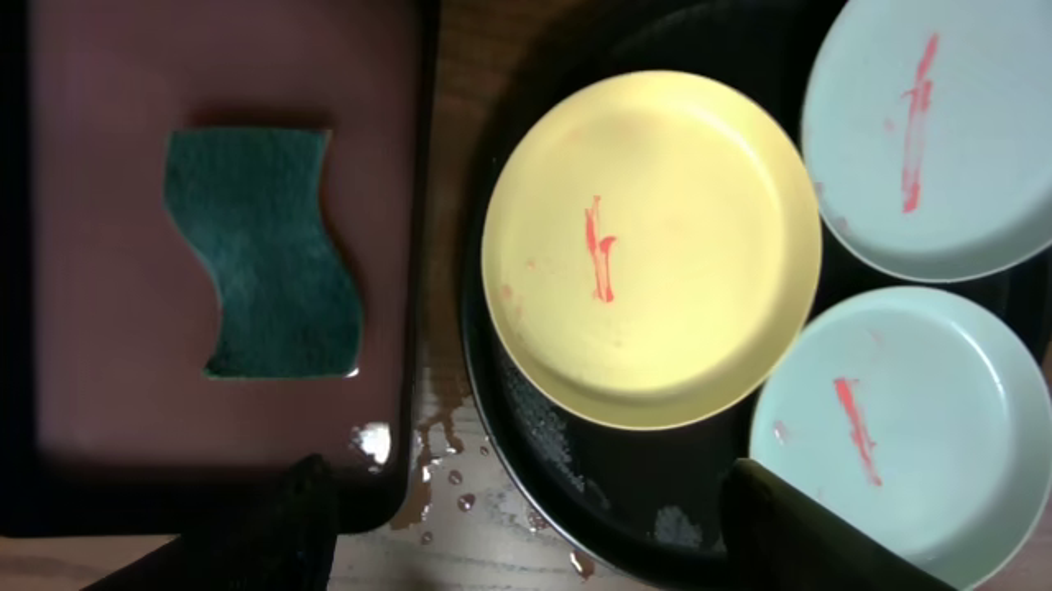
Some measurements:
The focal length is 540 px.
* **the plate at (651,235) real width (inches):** 7.3
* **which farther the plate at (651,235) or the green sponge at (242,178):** plate
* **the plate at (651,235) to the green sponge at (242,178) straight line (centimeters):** 20.3
